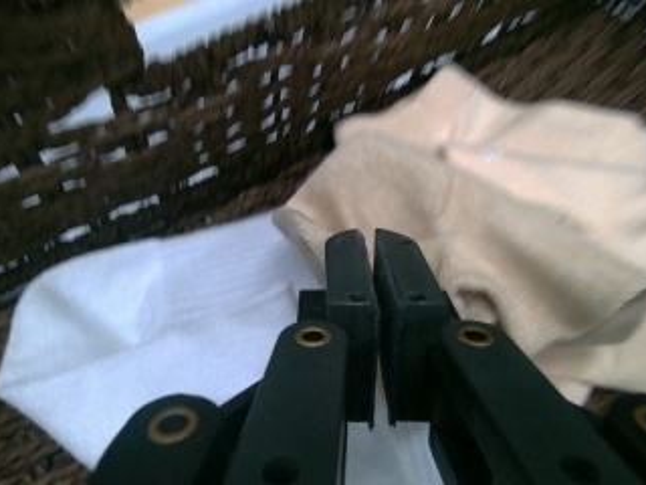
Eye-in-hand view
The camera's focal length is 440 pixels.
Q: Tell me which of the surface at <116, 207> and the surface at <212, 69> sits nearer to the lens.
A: the surface at <212, 69>
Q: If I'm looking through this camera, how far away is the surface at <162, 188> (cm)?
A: The depth is 15.9cm.
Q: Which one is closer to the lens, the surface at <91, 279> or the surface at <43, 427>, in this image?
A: It's the surface at <43, 427>.
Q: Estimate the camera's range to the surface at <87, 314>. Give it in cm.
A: Looks like 13.7cm.
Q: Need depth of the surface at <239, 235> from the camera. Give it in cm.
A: About 15.5cm from the camera.
